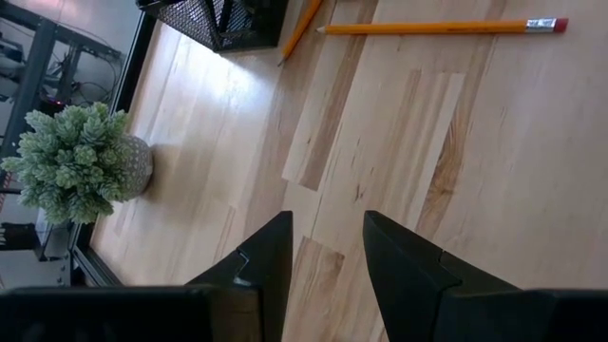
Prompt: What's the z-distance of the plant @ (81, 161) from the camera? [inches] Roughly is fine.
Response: I'd estimate 13 in.

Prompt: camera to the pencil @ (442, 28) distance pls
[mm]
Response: Looks like 218 mm.

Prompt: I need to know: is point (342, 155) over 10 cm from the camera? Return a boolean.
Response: True

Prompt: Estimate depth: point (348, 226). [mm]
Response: I'd say 239 mm.

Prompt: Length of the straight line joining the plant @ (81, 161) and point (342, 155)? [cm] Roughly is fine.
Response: They're about 28 cm apart.

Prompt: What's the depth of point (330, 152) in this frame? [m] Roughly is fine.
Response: That's 0.26 m.

